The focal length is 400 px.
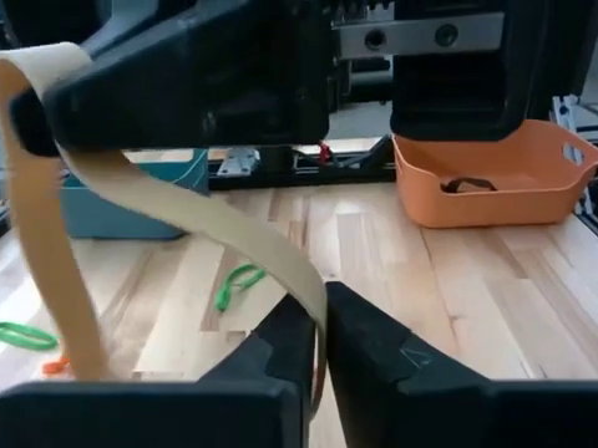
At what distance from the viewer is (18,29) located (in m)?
0.146

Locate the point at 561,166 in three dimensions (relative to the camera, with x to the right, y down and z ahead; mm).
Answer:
(314, -69, 493)

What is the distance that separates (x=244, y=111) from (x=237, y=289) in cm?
30.9

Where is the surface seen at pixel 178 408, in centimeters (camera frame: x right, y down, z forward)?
(-1.1, 1.6, 3.5)

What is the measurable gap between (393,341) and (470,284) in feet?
1.145

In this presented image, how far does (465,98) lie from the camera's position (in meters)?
0.131

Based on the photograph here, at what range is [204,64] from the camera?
9.7cm

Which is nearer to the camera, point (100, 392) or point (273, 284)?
point (100, 392)

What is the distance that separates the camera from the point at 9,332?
363 millimetres

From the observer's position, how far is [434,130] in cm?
13.2

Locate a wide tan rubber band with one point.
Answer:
(180, 213)

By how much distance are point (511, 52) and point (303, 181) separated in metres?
0.476

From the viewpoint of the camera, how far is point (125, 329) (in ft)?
1.190

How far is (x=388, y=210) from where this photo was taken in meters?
0.512

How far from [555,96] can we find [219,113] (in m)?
0.551

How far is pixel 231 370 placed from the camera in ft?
0.199

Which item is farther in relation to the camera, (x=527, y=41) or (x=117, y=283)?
(x=117, y=283)

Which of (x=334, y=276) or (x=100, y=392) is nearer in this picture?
(x=100, y=392)
